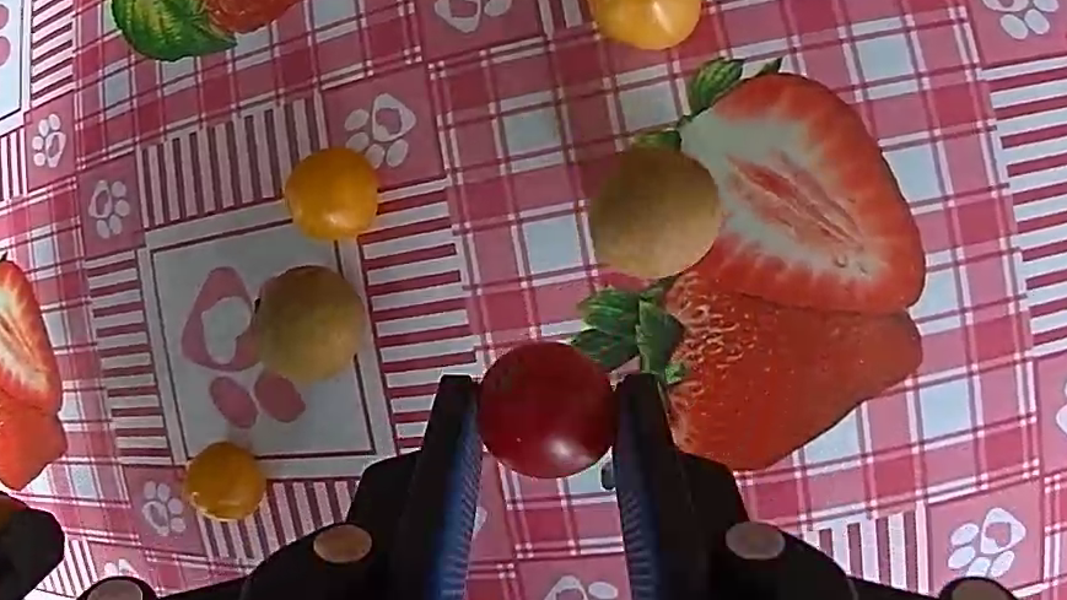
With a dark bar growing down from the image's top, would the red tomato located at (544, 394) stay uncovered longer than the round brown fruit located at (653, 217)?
yes
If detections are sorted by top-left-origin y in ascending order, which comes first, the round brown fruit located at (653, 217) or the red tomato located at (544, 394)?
the round brown fruit
